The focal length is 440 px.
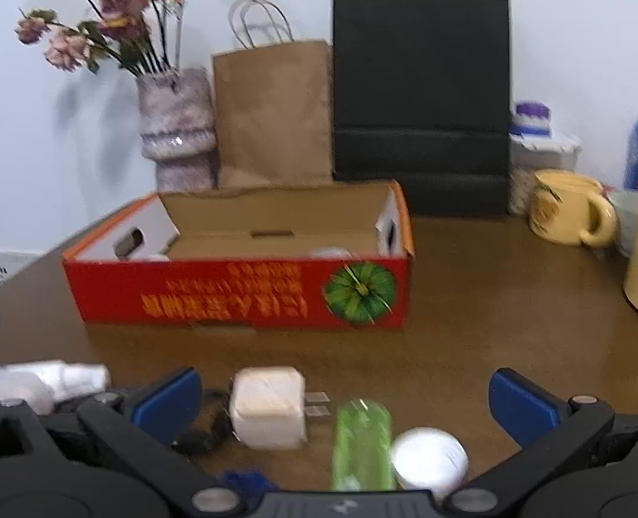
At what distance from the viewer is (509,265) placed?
471mm

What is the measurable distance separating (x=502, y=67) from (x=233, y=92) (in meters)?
0.429

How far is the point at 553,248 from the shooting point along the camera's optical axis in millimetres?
501

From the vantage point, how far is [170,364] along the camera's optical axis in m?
0.345

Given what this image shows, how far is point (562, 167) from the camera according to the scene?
1.834 feet

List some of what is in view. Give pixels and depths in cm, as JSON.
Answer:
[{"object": "red cardboard box", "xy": [240, 296], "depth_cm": 37.0}, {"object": "white round lid", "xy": [429, 459], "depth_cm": 22.0}, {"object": "white charger plug", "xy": [266, 405], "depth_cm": 25.0}, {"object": "mug", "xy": [568, 207], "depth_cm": 49.5}, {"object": "green bottle", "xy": [362, 444], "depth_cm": 22.7}]

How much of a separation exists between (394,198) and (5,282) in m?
0.550

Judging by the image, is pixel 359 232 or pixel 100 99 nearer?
pixel 359 232

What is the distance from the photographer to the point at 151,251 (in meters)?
0.533

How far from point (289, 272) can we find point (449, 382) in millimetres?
151

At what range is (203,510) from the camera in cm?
5.4

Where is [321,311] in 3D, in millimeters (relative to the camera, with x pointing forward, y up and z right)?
(368, -44, 2)

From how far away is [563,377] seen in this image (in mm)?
291

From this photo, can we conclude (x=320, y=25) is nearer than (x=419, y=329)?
No

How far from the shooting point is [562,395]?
0.274 meters

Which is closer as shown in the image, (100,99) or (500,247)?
(500,247)

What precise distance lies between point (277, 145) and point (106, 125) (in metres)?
0.425

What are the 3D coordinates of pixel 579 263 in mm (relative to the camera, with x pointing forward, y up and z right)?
(461, -5, 310)
